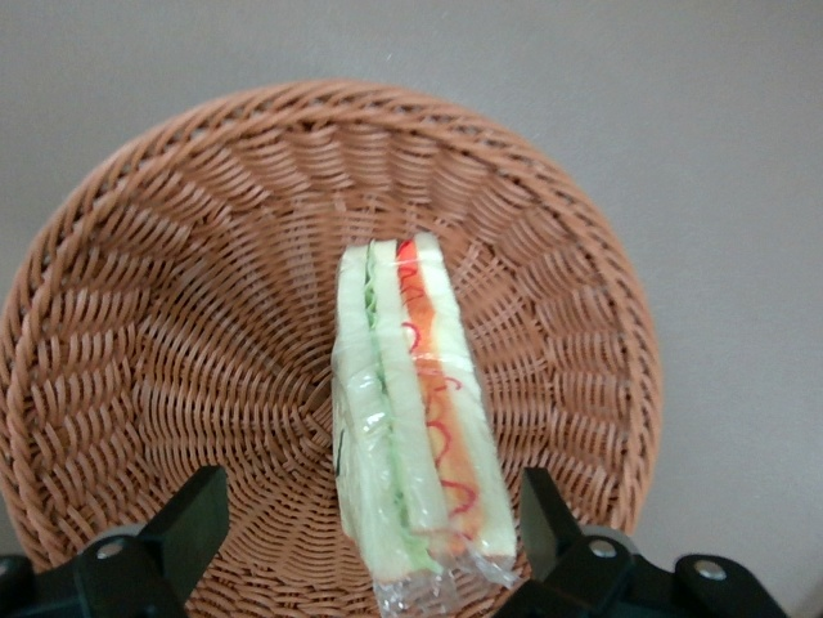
The sandwich near 412,424 lies roughly 0.8 inches from the fingertips.
